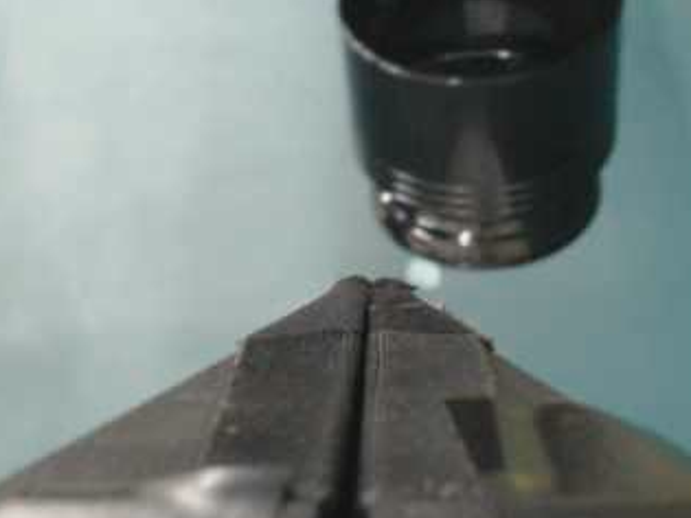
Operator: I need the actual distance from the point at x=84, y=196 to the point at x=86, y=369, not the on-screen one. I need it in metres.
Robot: around 0.106 m
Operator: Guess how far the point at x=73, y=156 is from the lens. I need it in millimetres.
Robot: around 610 mm
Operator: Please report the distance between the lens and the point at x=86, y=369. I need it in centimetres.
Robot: around 50.8 cm
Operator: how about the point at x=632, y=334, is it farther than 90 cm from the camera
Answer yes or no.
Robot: no
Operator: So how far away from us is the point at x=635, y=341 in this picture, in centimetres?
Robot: around 48.2 cm
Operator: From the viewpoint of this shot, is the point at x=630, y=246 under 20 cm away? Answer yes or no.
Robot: no
